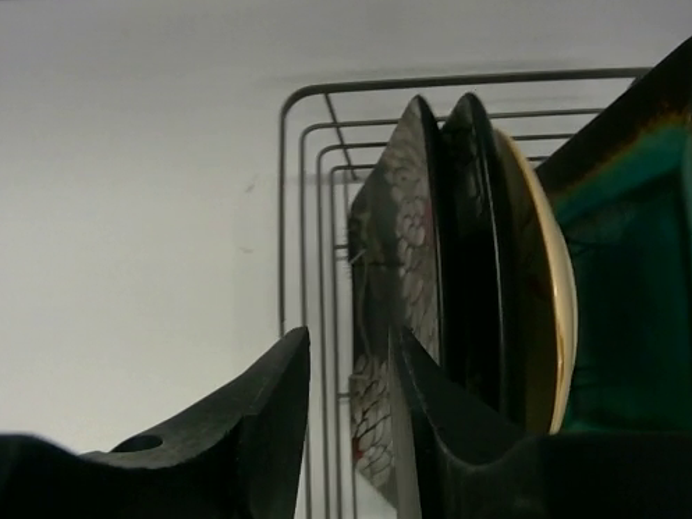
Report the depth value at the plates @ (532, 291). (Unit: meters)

Roughly 0.227 m.

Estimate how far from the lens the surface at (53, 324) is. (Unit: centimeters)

Roughly 43.5 cm.

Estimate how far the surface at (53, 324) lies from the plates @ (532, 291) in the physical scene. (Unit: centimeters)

Roughly 37.2 cm.

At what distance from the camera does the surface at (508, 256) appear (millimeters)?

Roughly 216 mm.

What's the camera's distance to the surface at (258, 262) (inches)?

Roughly 17.1 in.

